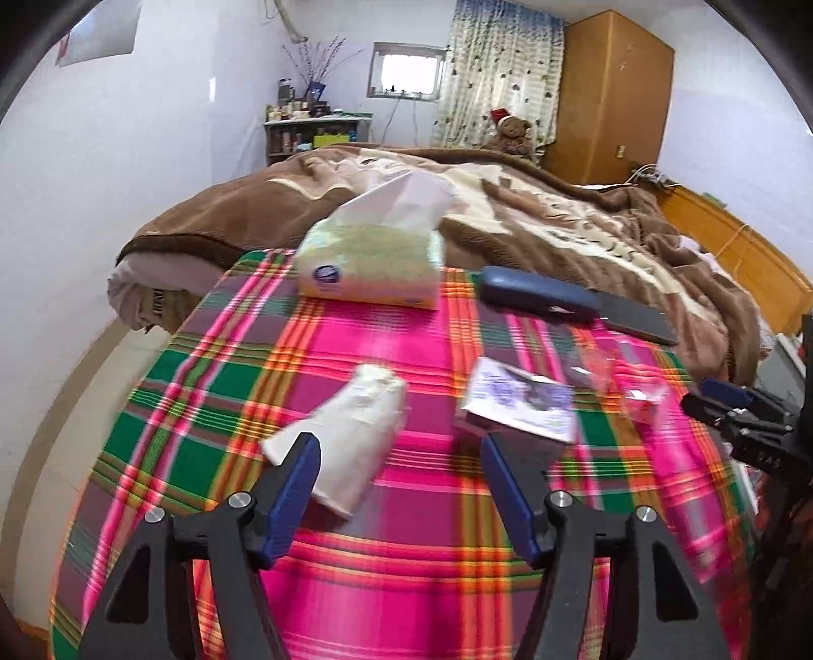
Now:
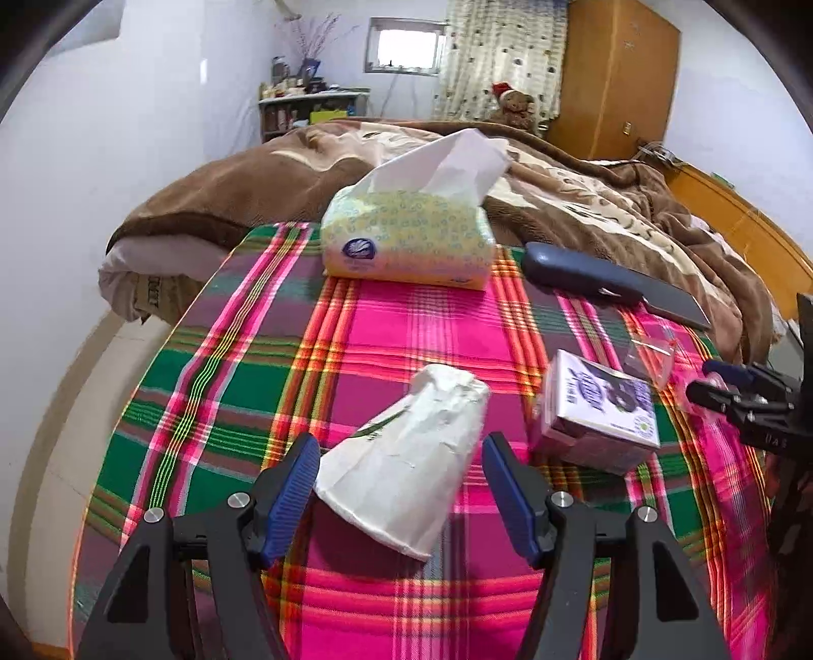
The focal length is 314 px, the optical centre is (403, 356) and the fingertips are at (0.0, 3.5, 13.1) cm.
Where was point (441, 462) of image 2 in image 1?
[357, 437]
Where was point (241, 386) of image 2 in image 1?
[222, 380]
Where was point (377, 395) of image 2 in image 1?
[327, 390]
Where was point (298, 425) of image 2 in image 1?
[262, 410]
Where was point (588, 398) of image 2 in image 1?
[496, 396]
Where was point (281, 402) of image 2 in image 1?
[251, 392]
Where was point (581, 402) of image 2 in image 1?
[489, 399]
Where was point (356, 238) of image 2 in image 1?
[324, 265]
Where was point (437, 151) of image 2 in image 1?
[394, 188]
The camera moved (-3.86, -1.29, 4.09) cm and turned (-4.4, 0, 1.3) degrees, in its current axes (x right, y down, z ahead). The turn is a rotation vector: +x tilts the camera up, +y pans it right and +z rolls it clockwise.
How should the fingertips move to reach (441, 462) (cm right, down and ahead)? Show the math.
Match in image 1: (357, 437)
Lens distortion: small
Without the rotation = (357, 437) rotated by (4.4, 0, -1.3) degrees = (359, 413)
Disparity in x = 359 − 441 = -82 px
Pixels from centre = 359 − 403 = -44 px
Depth = (focal length × move right − pixels from centre × move ahead) / disparity = (314 × (-3.86) − (-44) × 4.09) / (-82) = (-1212.04 − (-179.96)) / (-82) = -1032.08 / (-82) = 12.6 cm
Right of the camera ≈ 1.6 cm
Down from the camera ≈ 4.5 cm
Offset = (right, down, depth) − fingertips = (1.6, 4.5, 12.6) − (0.0, 3.5, 13.1) = (1.6, 1.0, -0.5) cm
Between the fingers? yes
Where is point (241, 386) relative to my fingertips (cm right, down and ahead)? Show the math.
Match in image 1: (222, 380)
Lens distortion: noticeable, but triangulation still works here
Without the rotation = (222, 380) rotated by (4.4, 0, -1.3) degrees = (223, 360)
Disparity in y = 360 − 386 = -26 px
Pixels from centre = 360 − 356 = 4 px
Depth = (focal length × move down − pixels from centre × move ahead) / disparity = (314 × (-1.29) − 4 × 4.09) / (-26) = (-405.06 − 16.36) / (-26) = -421.42 / (-26) = 16.2 cm
Right of the camera ≈ -9.3 cm
Down from the camera ≈ 1.7 cm
Offset = (right, down, depth) − fingertips = (-9.3, 1.7, 16.2) − (0.0, 3.5, 13.1) = (-9.3, -1.8, 3.1) cm
Between the fingers? no
